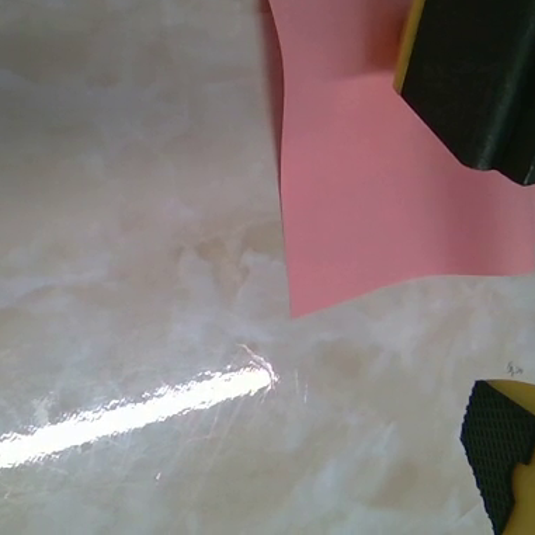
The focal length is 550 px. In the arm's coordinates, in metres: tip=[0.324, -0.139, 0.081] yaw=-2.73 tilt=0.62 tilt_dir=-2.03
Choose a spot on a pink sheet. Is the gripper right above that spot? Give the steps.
Pink sheet: at (382, 208)
Going straight down, the gripper lands at: (76, 309)
Offset right in the picture ≈ 0.114 m
Offset up in the picture ≈ 0.024 m
Picture right, in the arm's axes = (cos(yaw), sin(yaw)) = (cos(-2.73), sin(-2.73)) = (-0.916, -0.400)
Picture up, in the arm's axes = (-sin(yaw), cos(yaw)) = (0.400, -0.916)
Move = offset right · picture right + offset up · picture up = 0.114 · (-0.916, -0.400) + 0.024 · (0.400, -0.916) = (-0.095, -0.068) m
New position = tip + move = (0.324, -0.139) + (-0.095, -0.068) = (0.229, -0.207) m
Length of the move = √((-0.095)² + (-0.068)²) = 0.117 m
Lined up (within 0.02 m)? 0.117 ≥ 0.02, so no
